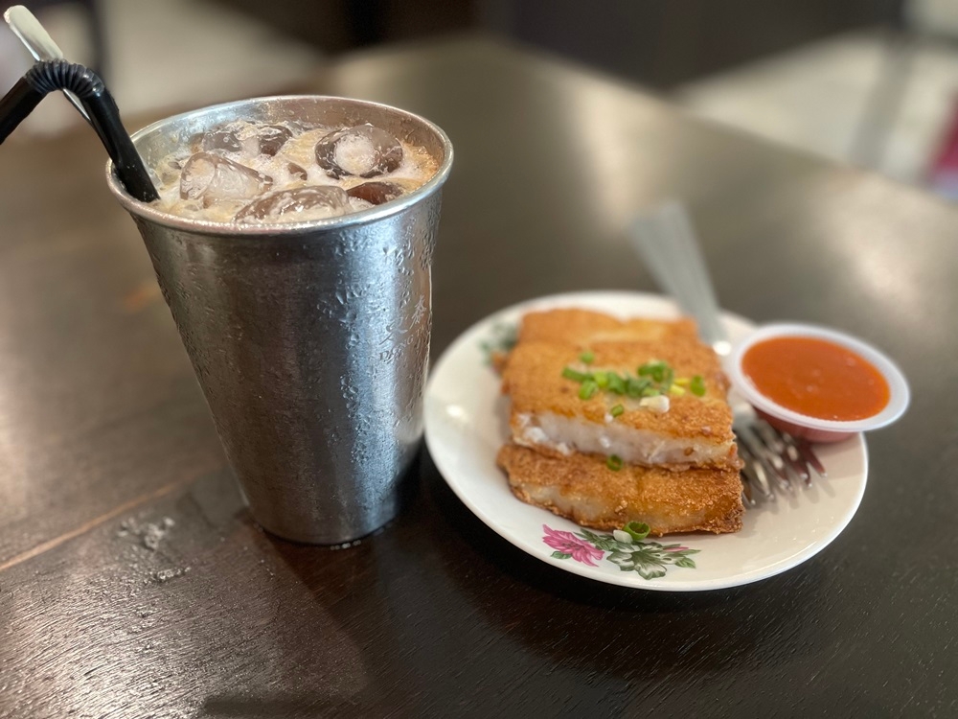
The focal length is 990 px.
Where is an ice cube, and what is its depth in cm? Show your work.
Location: (296, 205)
Edge pixels: (237, 213), (348, 198)
Apparent size = sqrt((348 - 237)**2 + (213 - 198)**2) = 112 px
Actual size ~ 3.2 cm
Depth = focal length * actual size / apparent size = 990 * 3.2 / 112 = 28.3 cm
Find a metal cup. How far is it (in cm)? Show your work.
Location: (307, 331)
Edge pixels: (268, 101), (341, 542)
Apparent size = sqrt((341 - 268)**2 + (542 - 101)**2) = 447 px
Actual size ~ 13.5 cm
Depth = focal length * actual size / apparent size = 990 * 13.5 / 447 = 29.9 cm
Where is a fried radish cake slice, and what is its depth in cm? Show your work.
Location: (625, 492)
Edge pixels: (496, 461), (741, 509)
Apparent size = sqrt((741 - 496)**2 + (509 - 461)**2) = 250 px
Actual size ~ 8.4 cm
Depth = focal length * actual size / apparent size = 990 * 8.4 / 250 = 33.3 cm
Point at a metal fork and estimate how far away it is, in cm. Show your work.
Location: (701, 304)
Edge pixels: (652, 212), (787, 491)
Apparent size = sqrt((787 - 652)**2 + (491 - 212)**2) = 310 px
Actual size ~ 13.3 cm
Depth = focal length * actual size / apparent size = 990 * 13.3 / 310 = 42.5 cm
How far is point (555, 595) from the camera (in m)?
0.317
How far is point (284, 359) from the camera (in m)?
0.292
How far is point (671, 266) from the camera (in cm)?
45.5
